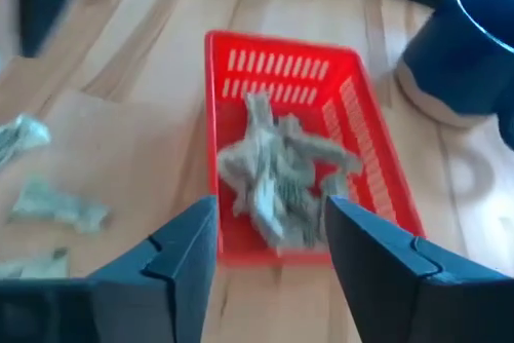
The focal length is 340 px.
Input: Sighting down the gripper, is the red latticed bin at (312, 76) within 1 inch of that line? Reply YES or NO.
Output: NO.
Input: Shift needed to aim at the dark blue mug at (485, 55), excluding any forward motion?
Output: Right: 6.7 inches, then up: 1.5 inches.
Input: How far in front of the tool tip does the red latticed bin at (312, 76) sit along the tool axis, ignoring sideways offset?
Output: Approximately 6.4 inches.
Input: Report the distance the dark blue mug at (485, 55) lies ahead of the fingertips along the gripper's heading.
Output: Approximately 6.5 inches.
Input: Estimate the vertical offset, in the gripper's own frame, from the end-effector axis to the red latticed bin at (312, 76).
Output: Up: 0.9 inches.
